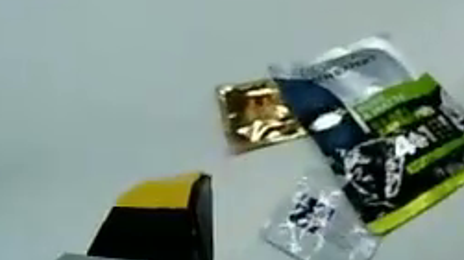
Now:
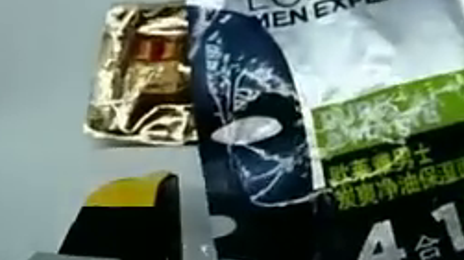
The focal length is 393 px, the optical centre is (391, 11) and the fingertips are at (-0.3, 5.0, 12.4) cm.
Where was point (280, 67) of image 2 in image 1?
[330, 95]
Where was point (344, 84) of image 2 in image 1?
[361, 95]
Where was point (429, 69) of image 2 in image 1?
[394, 82]
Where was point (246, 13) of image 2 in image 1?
[303, 78]
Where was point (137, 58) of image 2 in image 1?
[248, 107]
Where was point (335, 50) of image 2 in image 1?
[352, 85]
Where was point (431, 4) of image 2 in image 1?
[386, 62]
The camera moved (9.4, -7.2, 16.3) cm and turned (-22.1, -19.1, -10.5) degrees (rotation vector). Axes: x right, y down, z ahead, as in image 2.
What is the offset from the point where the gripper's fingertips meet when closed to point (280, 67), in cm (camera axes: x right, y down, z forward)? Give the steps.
Match in image 1: (330, 95)
Lens distortion: small
With the camera's turn undone = (330, 95) rotated by (22.1, 19.1, 10.5) degrees = (463, -59)
Parallax in x = 463 − 280 = 183 px
Pixels from centre = 463 − 391 = 72 px
Depth = (focal length × move right − pixels from centre × move ahead) ÷ parallax = (393 × 9.4 − 72 × 16.3) ÷ 183 = (3694.2 − 1173.6) ÷ 183 = 2520.6 ÷ 183 = 13.8 cm
Right of the camera ≈ -4.1 cm
Down from the camera ≈ 2.1 cm
Offset = (right, down, depth) − fingertips = (-4.1, 2.1, 13.8) − (-0.3, 5.0, 12.4) = (-3.8, -2.9, 1.4) cm
If I closed now, would that point be between the fingertips? no
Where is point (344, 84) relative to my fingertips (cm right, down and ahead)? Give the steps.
Match in image 1: (361, 95)
Lens distortion: small
With the camera's turn undone = (361, 95) rotated by (22.1, 19.1, 10.5) degrees = (494, -53)
Parallax in x = 494 − 344 = 150 px
Pixels from centre = 494 − 391 = 103 px
Depth = (focal length × move right − pixels from centre × move ahead) ÷ parallax = (393 × 9.4 − 103 × 16.3) ÷ 150 = (3694.2 − 1678.9) ÷ 150 = 2015.3 ÷ 150 = 13.4 cm
Right of the camera = (x − centre x) × depth ÷ focal length = (344 − 391) × 13.4 ÷ 393 = -1.6 cm
Down from the camera = (y − centre y) × depth ÷ focal length = (84 − 11) × 13.4 ÷ 393 = 2.5 cm
Offset = (right, down, depth) − fingertips = (-1.6, 2.5, 13.4) − (-0.3, 5.0, 12.4) = (-1.3, -2.5, 1.0) cm
If I closed now, would that point be between the fingertips? no
